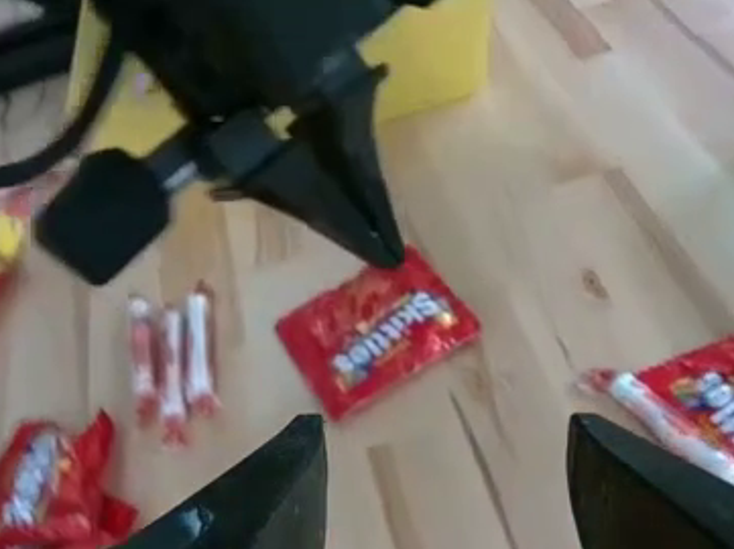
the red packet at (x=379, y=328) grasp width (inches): 3
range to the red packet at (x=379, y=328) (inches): 13
